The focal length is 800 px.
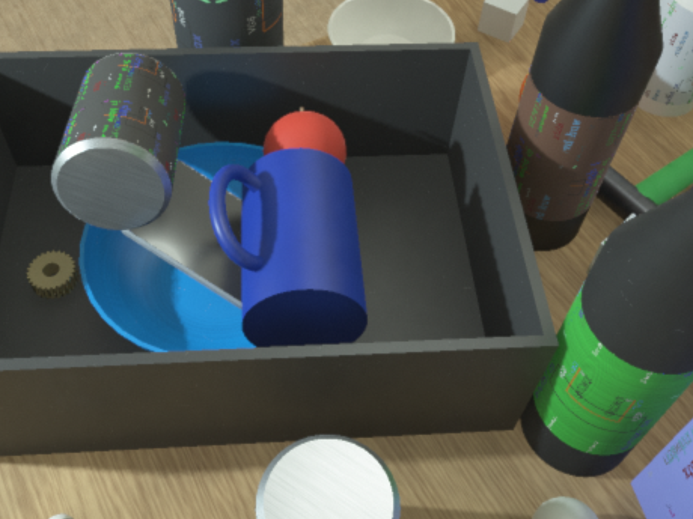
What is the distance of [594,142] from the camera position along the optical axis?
1.764 feet

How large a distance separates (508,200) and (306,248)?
0.457ft

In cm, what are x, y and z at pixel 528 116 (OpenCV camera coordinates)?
(12.5, -9.9, 55.2)

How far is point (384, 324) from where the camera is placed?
0.59 m

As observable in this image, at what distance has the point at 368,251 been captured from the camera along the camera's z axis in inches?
24.78

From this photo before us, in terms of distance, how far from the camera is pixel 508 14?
2.501 feet

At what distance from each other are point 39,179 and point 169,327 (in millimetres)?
191

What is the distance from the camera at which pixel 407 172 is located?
67.9 cm

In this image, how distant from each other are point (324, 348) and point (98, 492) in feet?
0.63

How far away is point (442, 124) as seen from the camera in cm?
66.2

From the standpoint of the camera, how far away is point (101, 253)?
58.1 centimetres

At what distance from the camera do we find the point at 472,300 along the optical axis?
0.61 metres

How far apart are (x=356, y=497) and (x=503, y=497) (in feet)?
0.51

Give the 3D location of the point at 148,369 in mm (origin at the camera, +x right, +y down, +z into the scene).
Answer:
(-110, 61, 441)

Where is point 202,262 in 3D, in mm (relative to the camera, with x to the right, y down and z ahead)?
(-99, 2, 545)

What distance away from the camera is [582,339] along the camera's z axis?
0.44m
